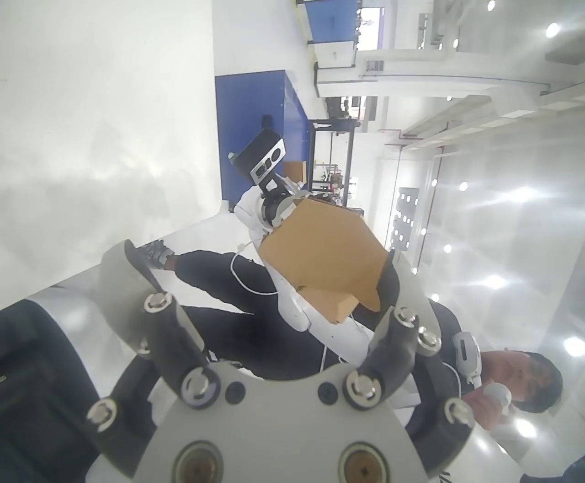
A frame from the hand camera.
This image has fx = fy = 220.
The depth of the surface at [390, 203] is 699 cm.
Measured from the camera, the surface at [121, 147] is 33 cm away.
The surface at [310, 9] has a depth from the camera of 357 cm.
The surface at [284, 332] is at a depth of 80 cm.
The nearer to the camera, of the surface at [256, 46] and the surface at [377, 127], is the surface at [256, 46].
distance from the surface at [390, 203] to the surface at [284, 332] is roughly 724 cm
